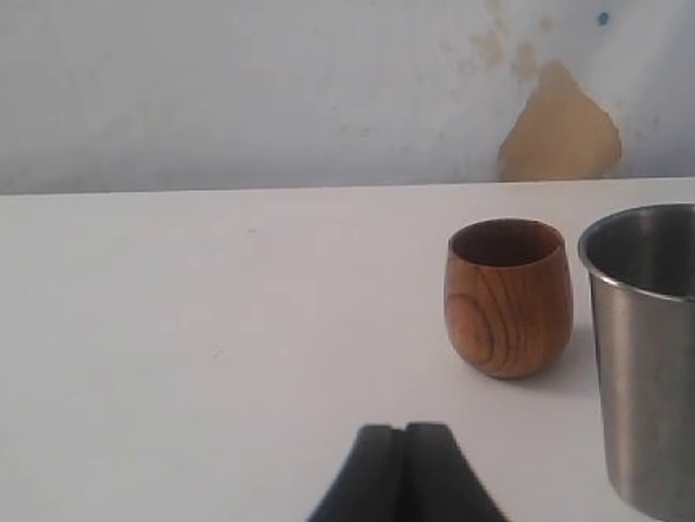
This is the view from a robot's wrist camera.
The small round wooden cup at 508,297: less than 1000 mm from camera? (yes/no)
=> Yes.
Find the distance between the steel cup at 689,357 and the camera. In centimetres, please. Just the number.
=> 30
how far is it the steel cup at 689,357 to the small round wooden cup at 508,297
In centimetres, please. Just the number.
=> 13
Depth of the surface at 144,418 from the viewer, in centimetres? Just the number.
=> 46
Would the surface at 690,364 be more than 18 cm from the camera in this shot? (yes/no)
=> Yes.
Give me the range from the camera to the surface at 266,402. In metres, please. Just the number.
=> 0.46
